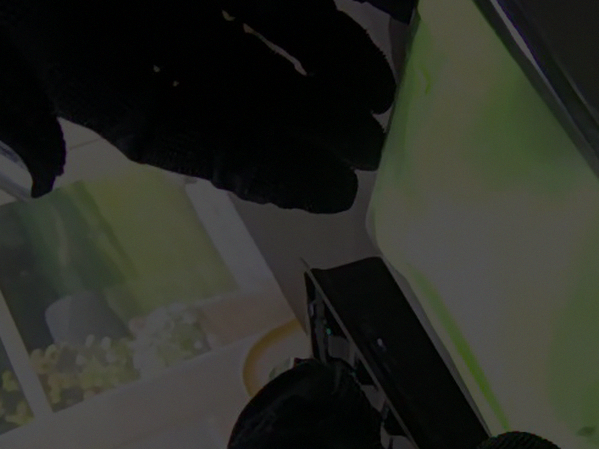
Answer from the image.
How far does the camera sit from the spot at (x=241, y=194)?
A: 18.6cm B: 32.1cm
A
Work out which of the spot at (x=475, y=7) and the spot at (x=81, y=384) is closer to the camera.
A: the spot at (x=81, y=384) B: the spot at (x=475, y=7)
B
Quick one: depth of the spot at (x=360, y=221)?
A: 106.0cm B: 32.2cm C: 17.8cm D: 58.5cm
B
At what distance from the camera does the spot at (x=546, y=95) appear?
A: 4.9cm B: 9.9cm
B
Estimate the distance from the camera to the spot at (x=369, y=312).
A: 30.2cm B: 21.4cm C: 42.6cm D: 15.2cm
A
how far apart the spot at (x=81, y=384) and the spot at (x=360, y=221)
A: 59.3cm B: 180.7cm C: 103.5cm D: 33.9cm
D
